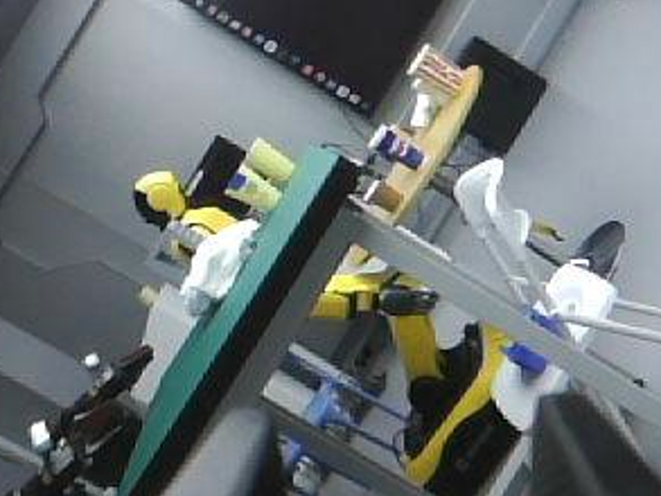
Say whether the spot at 601,449 sits closer to the lens than the spot at 104,397 does.
Answer: yes
Say whether the spot at 409,213 sits closer to the lens than the spot at 127,291 does.
Answer: yes
Say whether the spot at 323,490 sits closer to the lens than the spot at 346,41 does.
Answer: yes
Depth to the spot at 445,323, please. A rough figure will do.
Answer: 4.2 m
What is the direct line distance between the spot at 409,213 and the spot at 127,291? A rough figure will do.
Answer: 3.2 m
